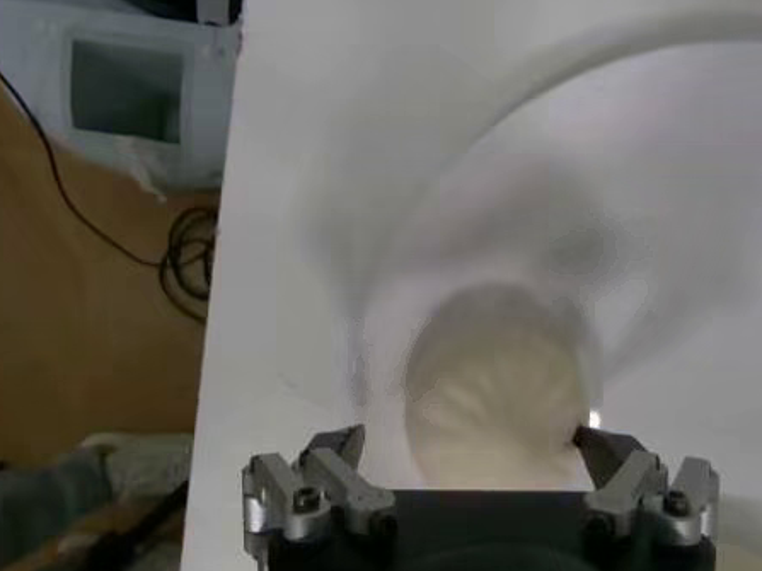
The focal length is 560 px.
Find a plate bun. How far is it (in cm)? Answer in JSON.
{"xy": [496, 392], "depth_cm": 21.6}
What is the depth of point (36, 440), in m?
1.045
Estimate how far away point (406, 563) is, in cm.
13.7
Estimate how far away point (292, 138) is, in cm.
26.7
